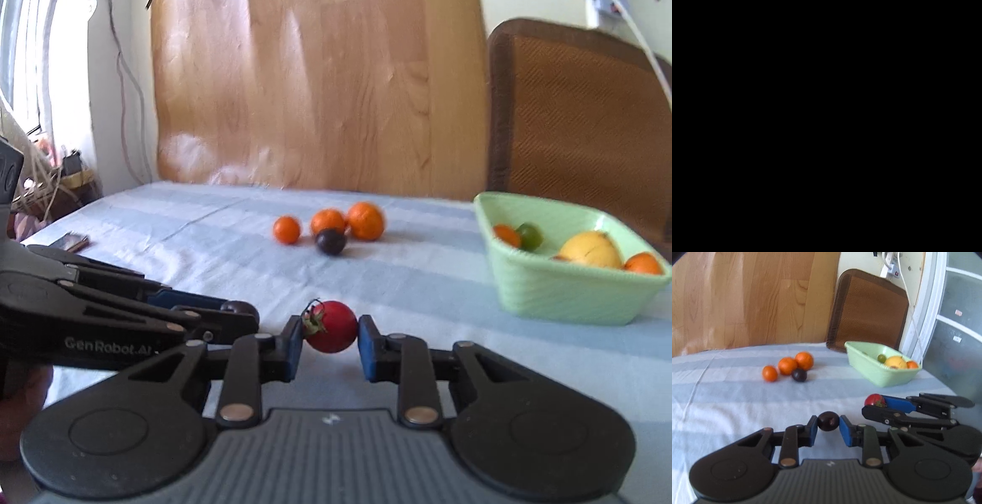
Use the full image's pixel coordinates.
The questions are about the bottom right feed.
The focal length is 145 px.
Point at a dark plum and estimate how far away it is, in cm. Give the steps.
Pixel: (828, 421)
Edge pixels: (828, 411), (828, 431)
Apparent size = 431 - 411 = 20 px
Physical size ~ 2.1 cm
Depth = focal length * physical size / apparent size = 145 * 2.1 / 20 = 15.2 cm
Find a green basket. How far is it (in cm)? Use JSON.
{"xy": [881, 372], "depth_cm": 27.7}
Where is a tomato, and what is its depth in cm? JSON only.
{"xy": [873, 400], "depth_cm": 17.4}
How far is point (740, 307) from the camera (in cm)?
33.3
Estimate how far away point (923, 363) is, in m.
0.61
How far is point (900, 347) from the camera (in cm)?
67.9
